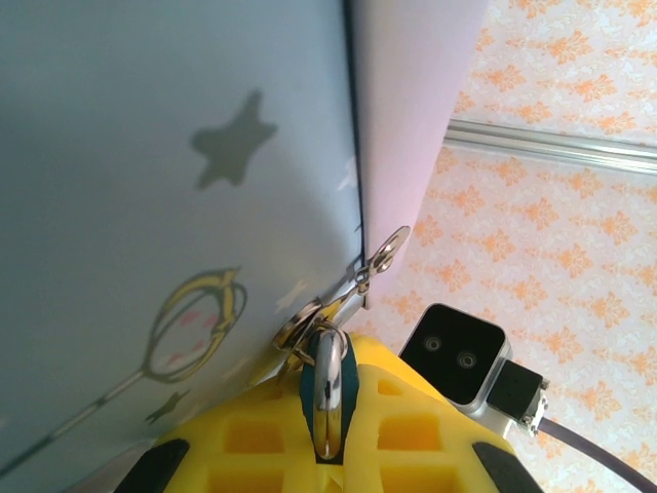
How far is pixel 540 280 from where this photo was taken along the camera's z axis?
2.211ft

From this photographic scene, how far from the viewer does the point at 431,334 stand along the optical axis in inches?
7.79

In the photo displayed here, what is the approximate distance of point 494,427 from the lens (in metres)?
0.17

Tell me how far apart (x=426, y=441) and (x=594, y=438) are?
2.318 feet

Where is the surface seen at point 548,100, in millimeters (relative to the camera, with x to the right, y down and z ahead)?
(359, -235, 638)

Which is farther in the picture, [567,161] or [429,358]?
[567,161]

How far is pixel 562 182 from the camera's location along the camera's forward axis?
71.1 cm

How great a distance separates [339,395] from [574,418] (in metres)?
0.70

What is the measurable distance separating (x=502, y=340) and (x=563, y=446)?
22.21 inches

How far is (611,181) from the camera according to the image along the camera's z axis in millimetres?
698

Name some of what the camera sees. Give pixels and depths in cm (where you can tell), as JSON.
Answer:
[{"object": "padlock", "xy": [329, 395], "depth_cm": 6.9}, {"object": "hasp rings", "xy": [389, 250]}]

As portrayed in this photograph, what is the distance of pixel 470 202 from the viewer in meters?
0.73

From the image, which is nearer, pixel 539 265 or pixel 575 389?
pixel 575 389

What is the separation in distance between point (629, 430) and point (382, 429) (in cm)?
72.9

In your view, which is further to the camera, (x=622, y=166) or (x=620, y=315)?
(x=622, y=166)

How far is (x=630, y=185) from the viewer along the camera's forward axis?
2.266 ft

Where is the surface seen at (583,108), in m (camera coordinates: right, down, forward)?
(0.413, -0.221, 0.634)

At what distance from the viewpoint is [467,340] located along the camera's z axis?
0.19 metres
